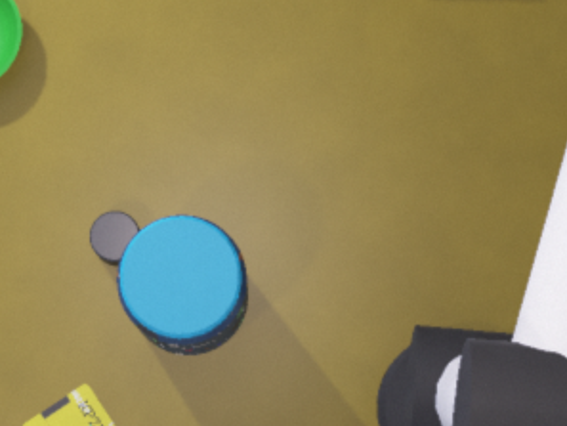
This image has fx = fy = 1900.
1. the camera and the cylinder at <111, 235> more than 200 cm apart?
no
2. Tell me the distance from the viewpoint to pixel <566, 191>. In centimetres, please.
Somewhere near 83.0 cm.
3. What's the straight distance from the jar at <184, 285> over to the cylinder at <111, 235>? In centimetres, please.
12.2 cm or so.
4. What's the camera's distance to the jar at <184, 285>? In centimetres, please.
Looks like 117.7 cm.
